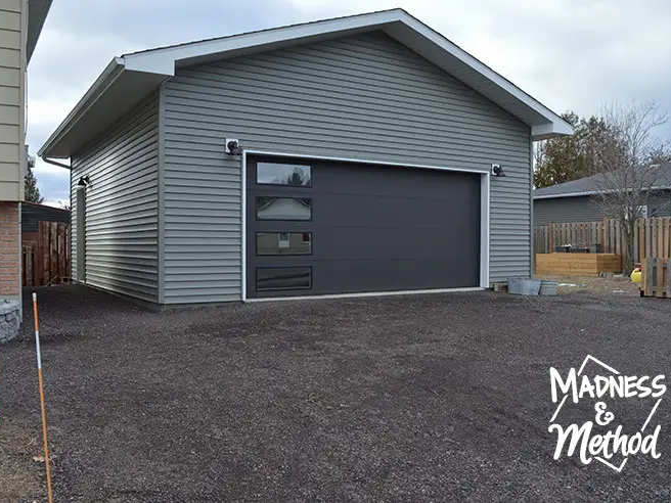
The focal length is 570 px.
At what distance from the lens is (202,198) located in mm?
8439

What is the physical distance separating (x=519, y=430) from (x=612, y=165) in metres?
17.0

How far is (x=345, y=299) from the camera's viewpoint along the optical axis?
942 cm

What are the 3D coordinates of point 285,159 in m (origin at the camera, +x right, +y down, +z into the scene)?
(-0.80, -1.47, 9.23)

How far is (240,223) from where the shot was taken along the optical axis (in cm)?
873

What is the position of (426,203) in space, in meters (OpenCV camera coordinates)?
(1.68, -0.88, 10.72)

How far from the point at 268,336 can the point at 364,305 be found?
269 centimetres

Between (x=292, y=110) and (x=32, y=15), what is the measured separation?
426 cm

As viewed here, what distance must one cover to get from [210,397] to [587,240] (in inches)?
651

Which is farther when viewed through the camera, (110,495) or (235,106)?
(235,106)

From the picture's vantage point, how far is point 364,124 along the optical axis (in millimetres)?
9878

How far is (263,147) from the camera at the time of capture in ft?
29.2

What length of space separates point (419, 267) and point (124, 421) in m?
7.62

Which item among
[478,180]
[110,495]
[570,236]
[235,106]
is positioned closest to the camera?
[110,495]

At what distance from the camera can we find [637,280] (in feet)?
44.4

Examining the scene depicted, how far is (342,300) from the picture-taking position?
9.30 metres

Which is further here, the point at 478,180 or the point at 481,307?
the point at 478,180

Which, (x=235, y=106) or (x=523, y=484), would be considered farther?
(x=235, y=106)

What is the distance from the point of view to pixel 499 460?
3353 mm

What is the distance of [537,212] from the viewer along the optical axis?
25042mm

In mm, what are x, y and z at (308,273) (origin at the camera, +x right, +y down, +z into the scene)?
(-450, 363, 9483)

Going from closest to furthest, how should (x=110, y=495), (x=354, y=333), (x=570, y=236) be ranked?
(x=110, y=495)
(x=354, y=333)
(x=570, y=236)

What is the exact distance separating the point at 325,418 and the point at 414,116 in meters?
7.62
